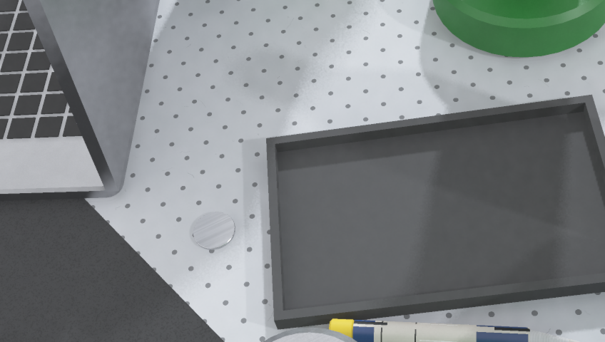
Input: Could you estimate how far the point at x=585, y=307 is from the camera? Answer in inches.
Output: 19.3 in
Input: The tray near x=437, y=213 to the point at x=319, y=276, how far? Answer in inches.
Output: 3.0 in
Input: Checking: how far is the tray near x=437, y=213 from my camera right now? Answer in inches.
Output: 20.9 in
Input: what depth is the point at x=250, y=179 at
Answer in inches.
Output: 22.4 in
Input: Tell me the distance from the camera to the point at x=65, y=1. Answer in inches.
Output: 18.3 in
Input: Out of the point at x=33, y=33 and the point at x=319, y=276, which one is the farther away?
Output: the point at x=33, y=33
